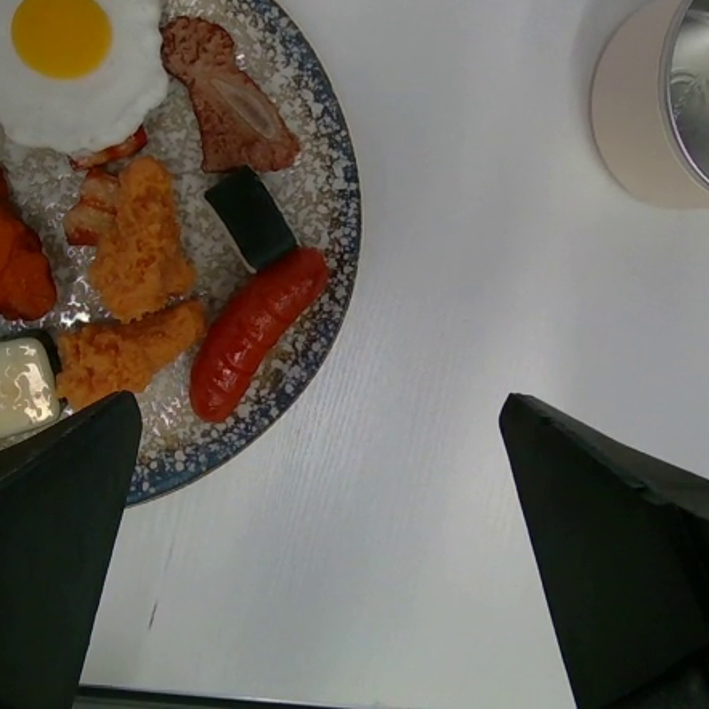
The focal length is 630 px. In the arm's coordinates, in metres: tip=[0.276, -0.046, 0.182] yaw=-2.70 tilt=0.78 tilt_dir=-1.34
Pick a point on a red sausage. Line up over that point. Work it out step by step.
Red sausage: at (283, 291)
Spot straight below the gripper: (266, 338)
Offset right in the image: about 0.007 m
Offset up in the image: about 0.022 m
Image right, in the arm's axes = (cos(yaw), sin(yaw)) = (cos(-2.70), sin(-2.70)) = (-0.904, -0.427)
Image up, in the arm's axes = (-sin(yaw), cos(yaw)) = (0.427, -0.904)
Move = offset right * image right + offset up * image up = 0.007 * (-0.904, -0.427) + 0.022 * (0.427, -0.904) = (0.003, -0.023) m
New position = tip + move = (0.276, -0.046) + (0.003, -0.023) = (0.279, -0.069) m
Distance to move = sqrt(0.003^2 + (-0.023)^2) = 0.023 m
Lined up before the move (within 0.02 m)? 0.023 >= 0.02, so no
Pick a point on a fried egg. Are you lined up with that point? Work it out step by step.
Fried egg: at (58, 42)
Spot straight below the gripper: (266, 338)
Offset right in the image: about -0.086 m
Offset up in the image: about 0.125 m
Image right, in the arm's axes = (cos(yaw), sin(yaw)) = (cos(-2.70), sin(-2.70)) = (-0.904, -0.427)
Image up, in the arm's axes = (-sin(yaw), cos(yaw)) = (0.427, -0.904)
Move = offset right * image right + offset up * image up = -0.086 * (-0.904, -0.427) + 0.125 * (0.427, -0.904) = (0.131, -0.076) m
New position = tip + move = (0.276, -0.046) + (0.131, -0.076) = (0.407, -0.122) m
Distance to move = sqrt(0.131^2 + (-0.076)^2) = 0.151 m
Lined up (within 0.02 m)? 0.151 >= 0.02, so no
